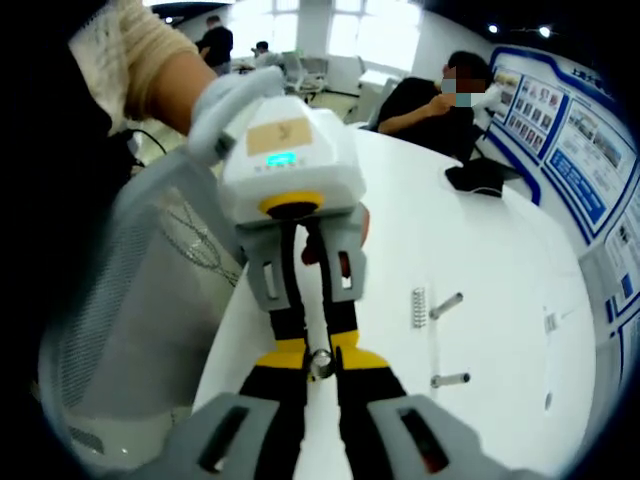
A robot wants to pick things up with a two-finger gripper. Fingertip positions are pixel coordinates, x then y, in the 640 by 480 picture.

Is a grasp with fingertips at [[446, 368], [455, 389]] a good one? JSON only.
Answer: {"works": true}

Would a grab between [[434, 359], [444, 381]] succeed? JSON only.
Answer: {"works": false, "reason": "finger_hits_object"}

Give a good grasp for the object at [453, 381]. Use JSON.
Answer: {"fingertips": [[448, 362], [449, 397]]}

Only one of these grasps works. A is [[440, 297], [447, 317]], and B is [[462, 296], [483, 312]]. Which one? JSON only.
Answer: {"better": "A", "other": "misses"}

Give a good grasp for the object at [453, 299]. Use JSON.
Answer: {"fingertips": [[432, 297], [458, 315]]}

